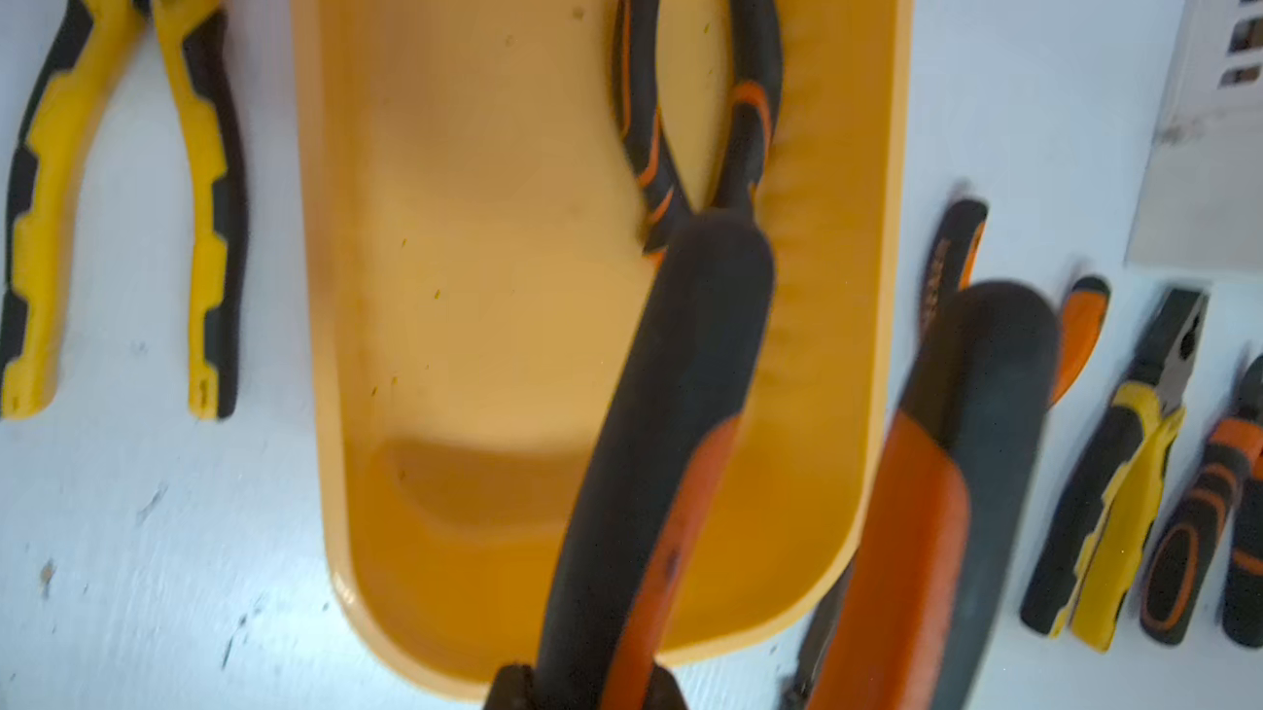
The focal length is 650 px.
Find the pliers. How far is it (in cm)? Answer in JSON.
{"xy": [1101, 518], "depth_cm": 32.1}
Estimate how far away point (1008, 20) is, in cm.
27.8
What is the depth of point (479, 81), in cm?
21.1
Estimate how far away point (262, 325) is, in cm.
20.4
